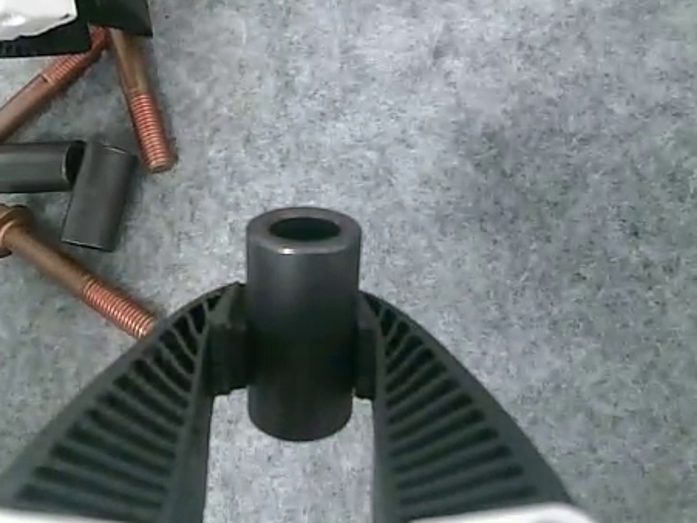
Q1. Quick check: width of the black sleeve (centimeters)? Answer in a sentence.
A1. The black sleeve is approximately 2 centimeters in width.

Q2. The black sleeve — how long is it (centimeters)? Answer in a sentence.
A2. Measured end to end, the black sleeve is approximately 4 centimeters.

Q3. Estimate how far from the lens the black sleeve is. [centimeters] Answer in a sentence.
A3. The black sleeve has a depth from the camera of 11 centimeters.

